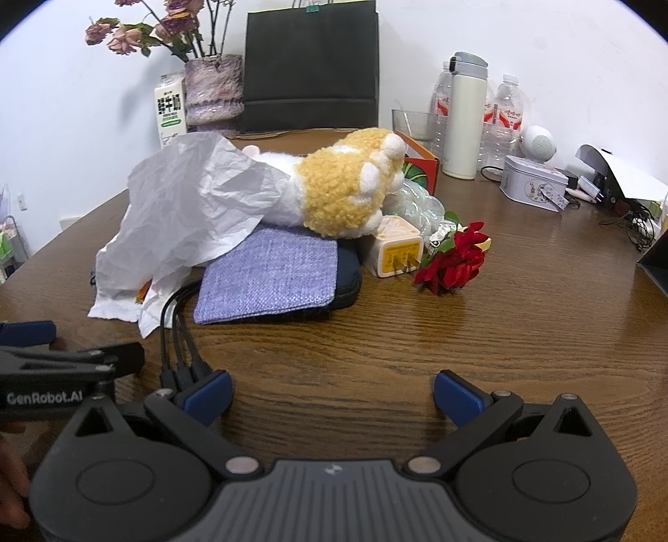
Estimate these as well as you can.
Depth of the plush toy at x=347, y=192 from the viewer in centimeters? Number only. 17
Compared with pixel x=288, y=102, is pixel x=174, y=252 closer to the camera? yes
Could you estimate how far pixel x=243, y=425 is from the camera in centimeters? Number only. 14
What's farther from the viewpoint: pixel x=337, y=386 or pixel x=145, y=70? pixel x=145, y=70
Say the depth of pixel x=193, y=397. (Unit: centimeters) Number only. 9
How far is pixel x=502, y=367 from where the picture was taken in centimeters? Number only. 16
